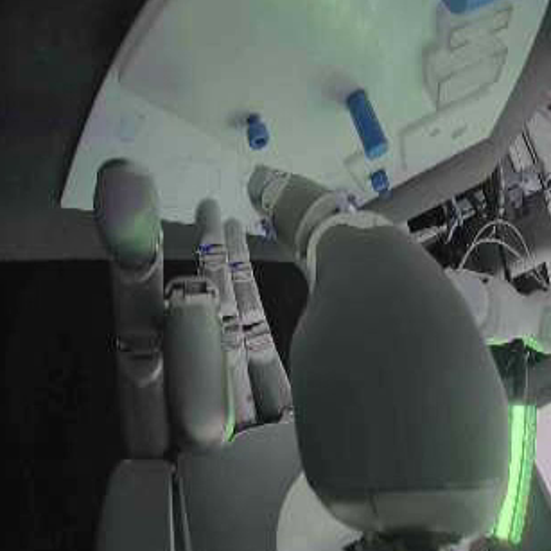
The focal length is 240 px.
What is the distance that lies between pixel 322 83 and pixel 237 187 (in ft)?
0.389

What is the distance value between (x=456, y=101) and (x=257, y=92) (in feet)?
0.670

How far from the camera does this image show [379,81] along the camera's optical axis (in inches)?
5.94

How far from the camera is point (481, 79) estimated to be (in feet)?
0.434

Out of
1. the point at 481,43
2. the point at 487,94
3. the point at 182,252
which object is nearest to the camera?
the point at 481,43

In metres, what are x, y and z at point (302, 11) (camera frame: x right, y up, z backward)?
(0.010, 0.106, -0.093)

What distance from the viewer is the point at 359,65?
133 mm

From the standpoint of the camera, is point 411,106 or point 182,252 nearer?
point 411,106

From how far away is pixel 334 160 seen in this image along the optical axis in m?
0.237

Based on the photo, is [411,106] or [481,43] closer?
[481,43]

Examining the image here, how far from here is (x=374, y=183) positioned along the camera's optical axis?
28.0 centimetres

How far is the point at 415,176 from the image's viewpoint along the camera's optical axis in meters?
0.355

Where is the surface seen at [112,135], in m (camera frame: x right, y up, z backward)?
(-0.104, 0.070, -0.125)

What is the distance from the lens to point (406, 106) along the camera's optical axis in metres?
0.184

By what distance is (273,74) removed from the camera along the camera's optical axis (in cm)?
12.4

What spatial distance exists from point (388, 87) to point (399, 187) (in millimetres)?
251

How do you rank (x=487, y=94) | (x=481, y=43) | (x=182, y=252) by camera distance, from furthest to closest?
(x=182, y=252)
(x=487, y=94)
(x=481, y=43)

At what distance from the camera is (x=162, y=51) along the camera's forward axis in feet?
0.286

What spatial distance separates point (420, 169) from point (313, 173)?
212 mm

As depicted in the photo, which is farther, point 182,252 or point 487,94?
point 182,252

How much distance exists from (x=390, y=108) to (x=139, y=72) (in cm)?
19.7

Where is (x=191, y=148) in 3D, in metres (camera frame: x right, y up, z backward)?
(-0.063, 0.074, -0.163)

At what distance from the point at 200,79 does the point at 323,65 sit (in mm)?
75
